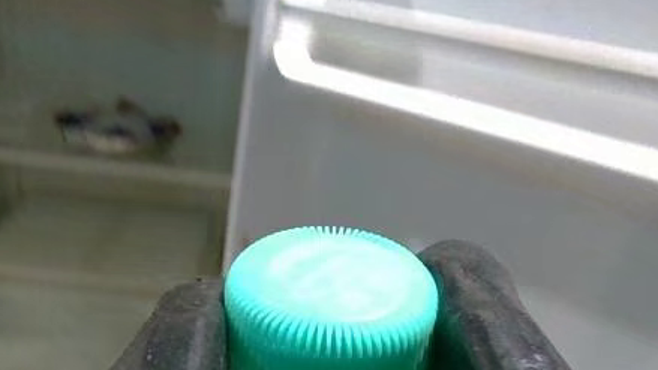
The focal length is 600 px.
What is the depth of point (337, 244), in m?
0.093
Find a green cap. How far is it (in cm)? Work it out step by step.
Pixel: (330, 306)
Edge pixels: (230, 332), (430, 332)
Size in pixels = 430 - 230 = 200 px
Real size ~ 2.7 cm
Depth = focal length * real size / size in pixels = 600 * 2.7 / 200 = 8.1 cm
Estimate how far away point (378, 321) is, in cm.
7.7
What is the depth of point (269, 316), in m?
0.079
